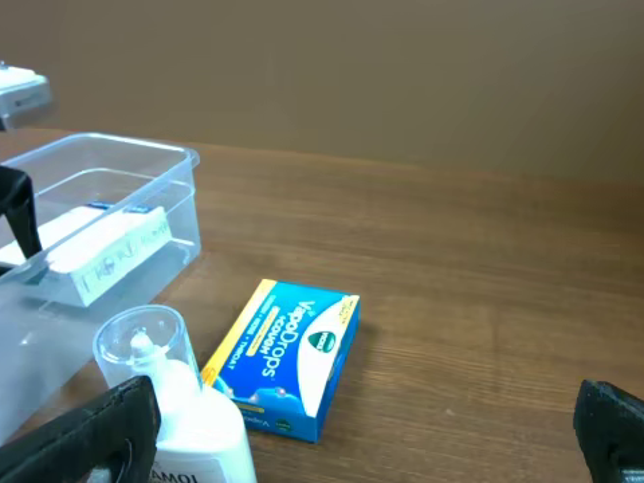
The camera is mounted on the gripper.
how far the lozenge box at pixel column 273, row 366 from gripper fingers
200 millimeters
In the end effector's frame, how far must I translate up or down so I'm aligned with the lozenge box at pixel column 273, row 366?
down: 117 millimeters
